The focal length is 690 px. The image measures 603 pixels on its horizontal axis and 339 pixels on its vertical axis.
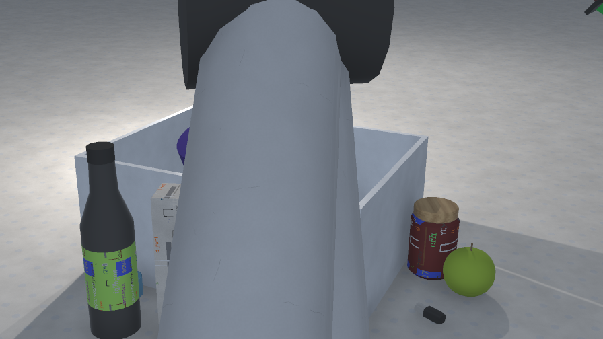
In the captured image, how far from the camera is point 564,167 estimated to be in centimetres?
139.7

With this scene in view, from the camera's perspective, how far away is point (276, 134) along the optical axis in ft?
1.059

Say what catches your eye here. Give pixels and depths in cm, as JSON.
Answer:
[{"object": "bottle", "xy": [109, 250], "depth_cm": 76.9}, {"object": "jar", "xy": [432, 236], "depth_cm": 92.5}, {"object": "plug", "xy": [430, 313], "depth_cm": 85.3}]

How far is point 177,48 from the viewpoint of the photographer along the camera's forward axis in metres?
2.575

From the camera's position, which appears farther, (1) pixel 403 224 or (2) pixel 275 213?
(1) pixel 403 224

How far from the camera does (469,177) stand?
1.334m

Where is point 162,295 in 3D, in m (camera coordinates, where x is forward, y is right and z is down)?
(0.785, -0.159, 0.144)

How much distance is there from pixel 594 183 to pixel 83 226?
972 mm

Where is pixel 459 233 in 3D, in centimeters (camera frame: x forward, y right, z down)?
(109.7, 25.3, 10.3)

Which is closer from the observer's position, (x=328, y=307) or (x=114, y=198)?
(x=328, y=307)

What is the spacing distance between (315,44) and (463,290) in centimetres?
61.1

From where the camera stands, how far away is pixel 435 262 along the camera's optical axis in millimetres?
938

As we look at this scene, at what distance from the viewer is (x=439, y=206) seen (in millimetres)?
938

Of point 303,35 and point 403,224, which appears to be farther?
point 403,224

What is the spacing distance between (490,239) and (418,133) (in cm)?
55.8

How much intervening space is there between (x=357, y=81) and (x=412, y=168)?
54.4 centimetres

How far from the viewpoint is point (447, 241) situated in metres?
0.930

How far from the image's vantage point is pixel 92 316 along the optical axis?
2.644ft
